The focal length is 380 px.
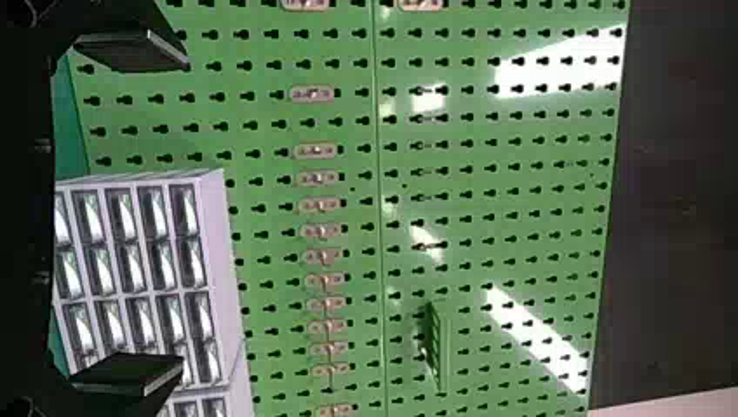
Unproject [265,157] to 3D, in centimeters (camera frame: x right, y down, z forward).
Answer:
(-17.9, -9.5, 66.6)

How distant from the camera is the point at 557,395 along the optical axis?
0.87 meters

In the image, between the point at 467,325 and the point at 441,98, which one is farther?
the point at 467,325

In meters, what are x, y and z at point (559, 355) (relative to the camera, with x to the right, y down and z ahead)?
(0.440, 0.330, 0.847)

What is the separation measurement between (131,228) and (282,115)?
297mm

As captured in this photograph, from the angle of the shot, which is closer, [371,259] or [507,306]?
[371,259]

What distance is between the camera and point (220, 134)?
0.65 meters

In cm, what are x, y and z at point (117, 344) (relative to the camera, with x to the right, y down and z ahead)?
(-36.2, 19.6, 54.1)

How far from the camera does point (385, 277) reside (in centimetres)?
74.7

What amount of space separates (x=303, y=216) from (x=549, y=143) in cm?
50.0

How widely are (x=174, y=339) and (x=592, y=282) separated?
827 mm

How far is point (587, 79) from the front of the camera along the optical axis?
2.367 feet

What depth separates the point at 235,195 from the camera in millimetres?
672

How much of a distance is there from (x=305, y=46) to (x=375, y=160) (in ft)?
0.76

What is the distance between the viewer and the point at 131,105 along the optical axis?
0.62 metres

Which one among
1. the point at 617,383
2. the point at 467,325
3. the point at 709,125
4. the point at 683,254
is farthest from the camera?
the point at 617,383

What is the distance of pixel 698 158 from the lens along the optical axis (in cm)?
86.9

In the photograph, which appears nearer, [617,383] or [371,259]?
[371,259]

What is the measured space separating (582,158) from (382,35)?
46.6cm

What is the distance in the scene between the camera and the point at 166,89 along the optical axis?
620mm

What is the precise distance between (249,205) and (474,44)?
502mm

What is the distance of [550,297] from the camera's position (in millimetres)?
824

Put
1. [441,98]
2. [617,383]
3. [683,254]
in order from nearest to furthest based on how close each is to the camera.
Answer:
[441,98], [683,254], [617,383]
